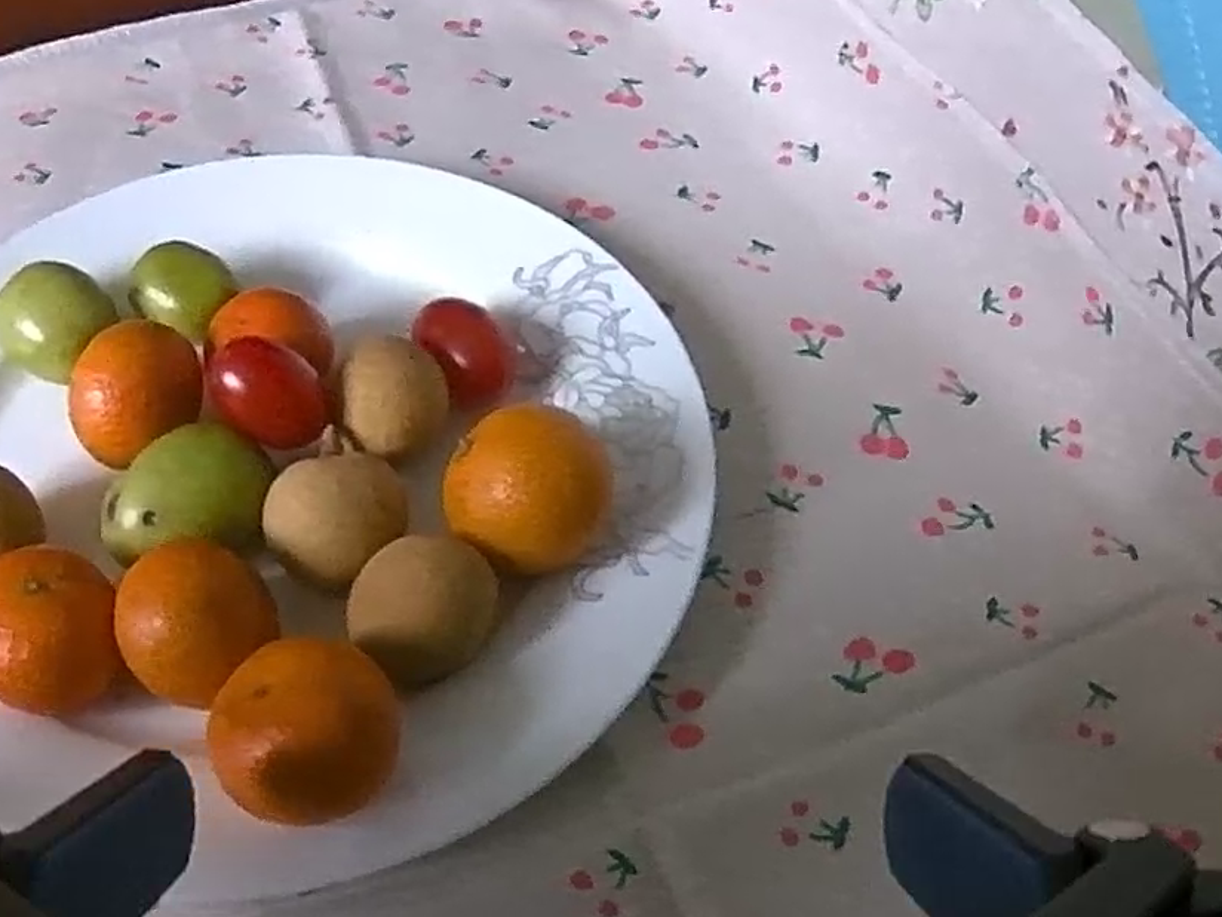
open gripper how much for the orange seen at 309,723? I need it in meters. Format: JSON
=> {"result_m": 0.031}
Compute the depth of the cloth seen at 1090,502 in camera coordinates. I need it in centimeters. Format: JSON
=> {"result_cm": 24.3}
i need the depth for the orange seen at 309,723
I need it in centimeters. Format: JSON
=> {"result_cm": 16.7}
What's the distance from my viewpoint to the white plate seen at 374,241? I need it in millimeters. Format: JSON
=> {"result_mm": 280}
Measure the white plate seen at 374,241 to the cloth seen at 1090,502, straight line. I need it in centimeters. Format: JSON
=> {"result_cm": 19.2}
